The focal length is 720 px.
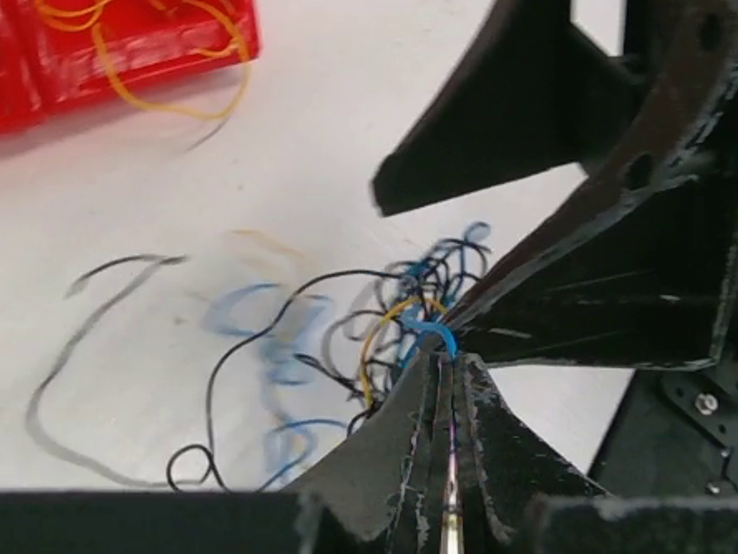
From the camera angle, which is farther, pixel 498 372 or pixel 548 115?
pixel 498 372

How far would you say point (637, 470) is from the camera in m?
0.428

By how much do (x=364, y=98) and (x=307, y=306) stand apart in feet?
0.495

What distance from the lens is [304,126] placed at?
1.456 ft

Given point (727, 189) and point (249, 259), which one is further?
point (249, 259)

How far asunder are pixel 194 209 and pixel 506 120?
0.203 m

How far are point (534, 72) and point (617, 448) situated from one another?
274 millimetres

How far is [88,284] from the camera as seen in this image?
1.197 feet

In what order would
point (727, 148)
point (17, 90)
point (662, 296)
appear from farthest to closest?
point (17, 90), point (662, 296), point (727, 148)

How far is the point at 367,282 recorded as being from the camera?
0.416 m

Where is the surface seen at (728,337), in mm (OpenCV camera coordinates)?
(254, 43, 480)

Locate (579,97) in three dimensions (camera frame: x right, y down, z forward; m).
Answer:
(0.075, -0.064, 0.250)

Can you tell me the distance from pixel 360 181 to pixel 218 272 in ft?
0.350

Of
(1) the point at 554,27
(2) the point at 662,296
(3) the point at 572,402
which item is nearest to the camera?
(2) the point at 662,296

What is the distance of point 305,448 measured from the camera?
1.207ft

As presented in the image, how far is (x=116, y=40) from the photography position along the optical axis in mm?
370

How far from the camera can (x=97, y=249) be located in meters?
0.373

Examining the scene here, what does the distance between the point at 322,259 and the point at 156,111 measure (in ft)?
0.398

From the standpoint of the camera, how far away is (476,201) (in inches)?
18.38

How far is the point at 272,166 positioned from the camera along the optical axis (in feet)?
1.397

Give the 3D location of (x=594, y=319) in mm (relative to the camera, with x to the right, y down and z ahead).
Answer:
(62, 12, 192)

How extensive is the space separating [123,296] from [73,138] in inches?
3.54
